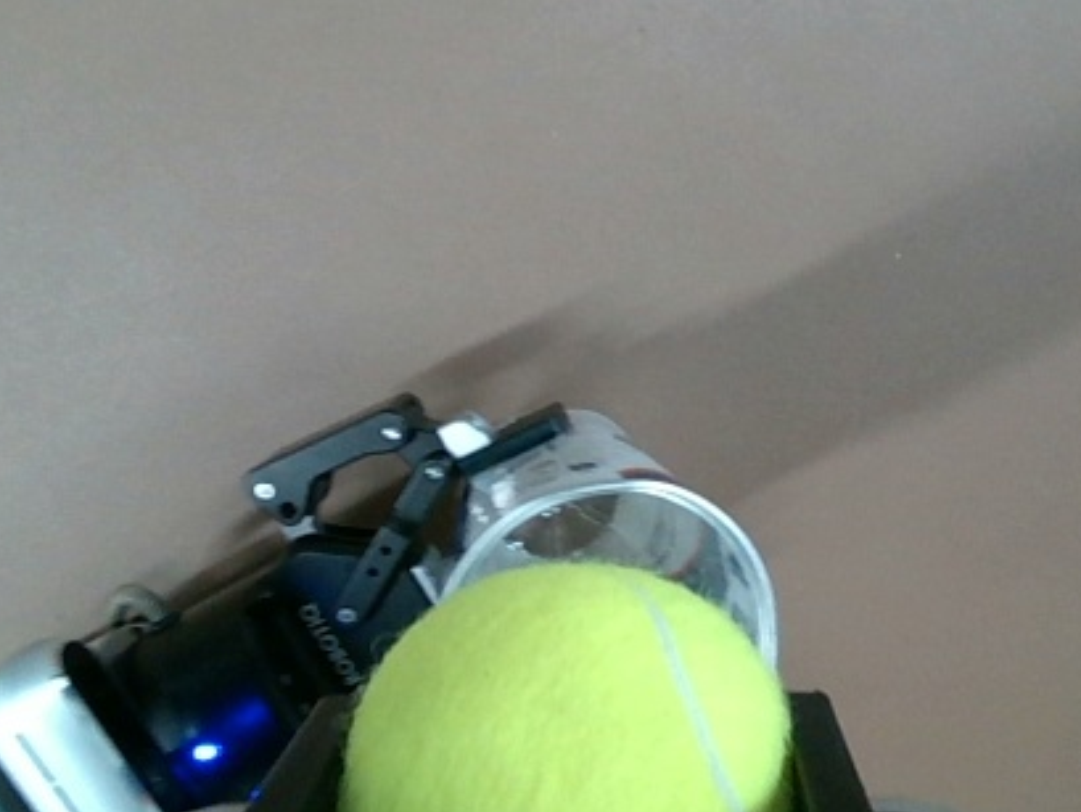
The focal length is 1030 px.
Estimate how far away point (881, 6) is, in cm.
39.5
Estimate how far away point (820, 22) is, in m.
0.395
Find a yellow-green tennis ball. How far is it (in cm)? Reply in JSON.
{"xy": [566, 808], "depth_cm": 11.5}
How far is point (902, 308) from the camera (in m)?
0.422
